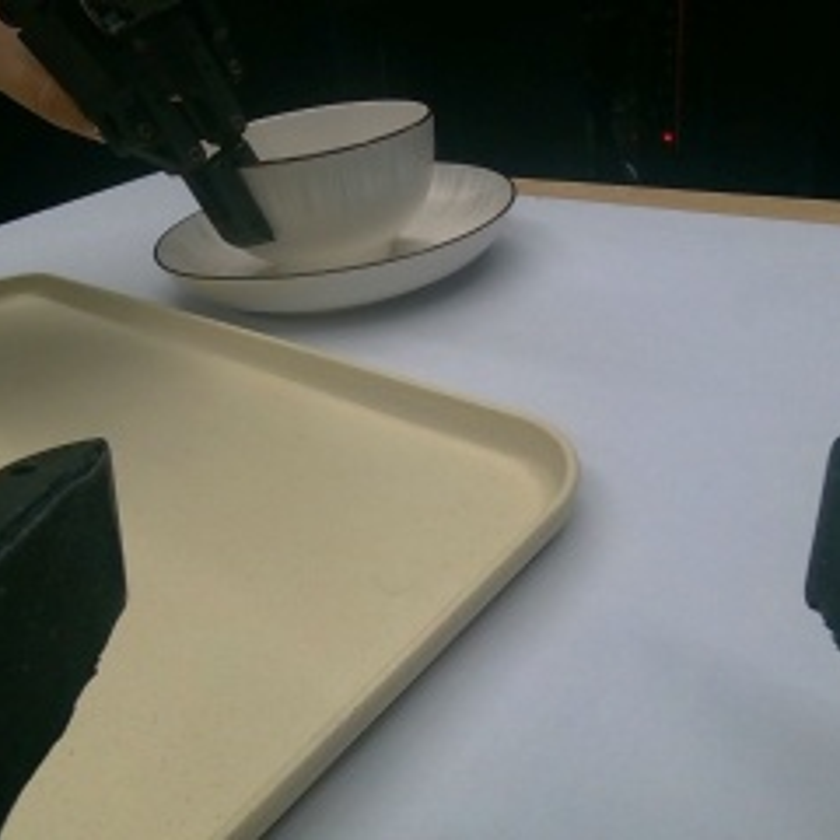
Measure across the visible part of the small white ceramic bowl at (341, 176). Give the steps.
Real size ≈ 7.9 cm
Edge pixels: (250, 188), (429, 180)
Size in pixels = √((429 - 250)² + (188 - 180)²) = 179 px
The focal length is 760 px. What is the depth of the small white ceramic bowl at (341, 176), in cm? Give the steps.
Distance = focal length × real size / size in pixels = 760 × 7.9 / 179 = 33.5 cm
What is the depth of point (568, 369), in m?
0.27
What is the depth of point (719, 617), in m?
0.17
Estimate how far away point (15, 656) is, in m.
0.07
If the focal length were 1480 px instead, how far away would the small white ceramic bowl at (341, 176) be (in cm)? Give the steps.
Distance = focal length × real size / size in pixels = 1480 × 7.9 / 179 = 65.3 cm
